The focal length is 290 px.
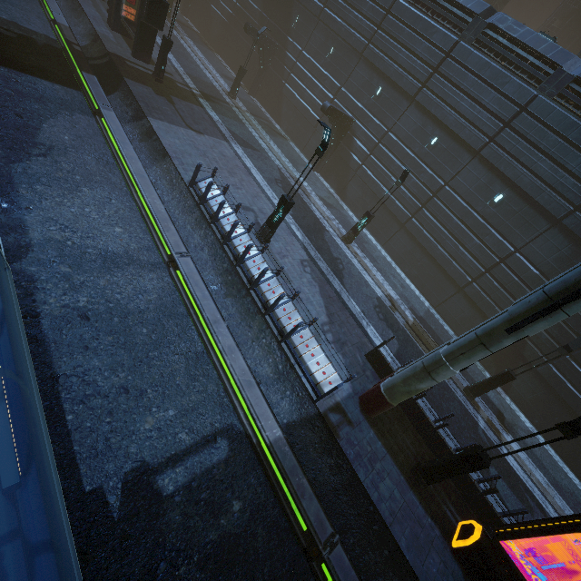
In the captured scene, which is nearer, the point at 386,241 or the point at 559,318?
the point at 559,318

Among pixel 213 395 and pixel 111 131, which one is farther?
pixel 111 131

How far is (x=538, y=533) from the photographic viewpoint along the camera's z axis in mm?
7582

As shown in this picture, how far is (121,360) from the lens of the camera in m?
8.15

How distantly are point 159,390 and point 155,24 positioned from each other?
72.1ft

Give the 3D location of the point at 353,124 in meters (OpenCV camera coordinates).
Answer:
(5.01, -13.14, 23.05)

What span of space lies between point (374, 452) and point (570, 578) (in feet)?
32.0

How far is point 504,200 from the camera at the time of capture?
17.4m

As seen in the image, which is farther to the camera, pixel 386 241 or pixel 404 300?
pixel 386 241

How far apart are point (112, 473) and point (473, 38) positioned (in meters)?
27.1

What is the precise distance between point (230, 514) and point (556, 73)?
972 inches

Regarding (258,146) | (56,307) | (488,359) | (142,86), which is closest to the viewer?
(56,307)

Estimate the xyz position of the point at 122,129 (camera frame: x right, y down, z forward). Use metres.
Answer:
(-8.08, -7.73, 13.94)

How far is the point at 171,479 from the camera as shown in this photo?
7082 mm

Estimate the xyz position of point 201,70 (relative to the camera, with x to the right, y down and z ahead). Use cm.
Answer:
(-787, -1958, 2584)

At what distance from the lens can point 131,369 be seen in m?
8.16

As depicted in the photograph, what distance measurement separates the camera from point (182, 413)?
26.8ft

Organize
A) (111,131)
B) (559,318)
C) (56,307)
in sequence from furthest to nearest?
1. (111,131)
2. (56,307)
3. (559,318)

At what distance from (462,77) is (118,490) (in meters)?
25.5

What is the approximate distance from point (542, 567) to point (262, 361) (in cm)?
1109

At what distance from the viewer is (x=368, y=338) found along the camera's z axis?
13703 mm

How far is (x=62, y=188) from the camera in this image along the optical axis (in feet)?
35.2

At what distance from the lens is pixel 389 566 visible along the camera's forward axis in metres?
8.05
